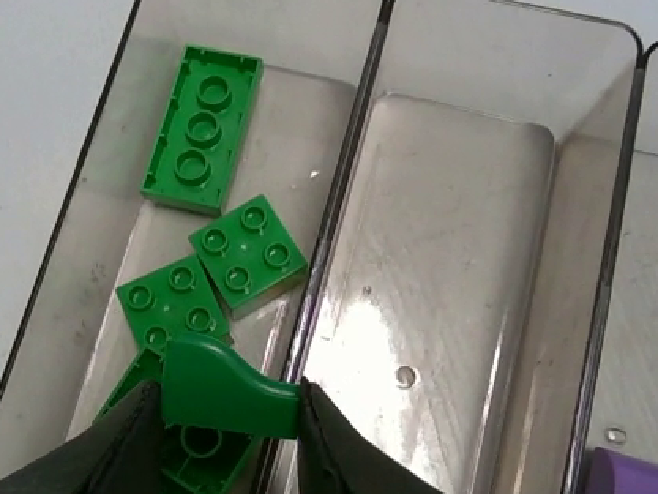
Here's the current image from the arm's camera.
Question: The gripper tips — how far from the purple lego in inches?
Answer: It's 5.4in.

